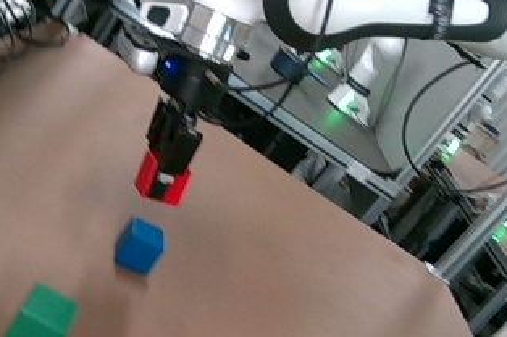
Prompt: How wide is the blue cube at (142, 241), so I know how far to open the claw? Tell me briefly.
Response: Maybe 5.8 centimetres.

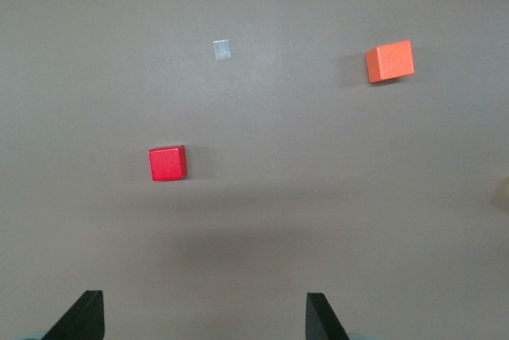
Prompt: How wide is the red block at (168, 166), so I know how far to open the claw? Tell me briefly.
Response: Maybe 5.5 centimetres.

